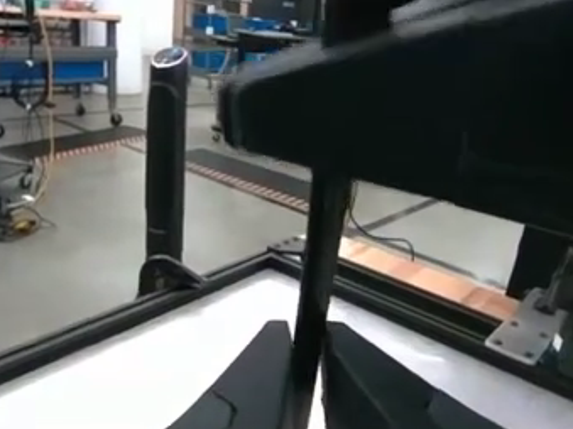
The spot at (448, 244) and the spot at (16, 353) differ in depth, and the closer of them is the spot at (16, 353).
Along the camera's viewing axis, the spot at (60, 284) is 227.5 cm out.
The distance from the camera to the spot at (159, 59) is 177.3 cm.
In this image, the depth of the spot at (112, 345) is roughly 51.0 cm.
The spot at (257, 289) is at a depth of 65.4 cm.
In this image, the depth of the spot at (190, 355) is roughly 51.0 cm.
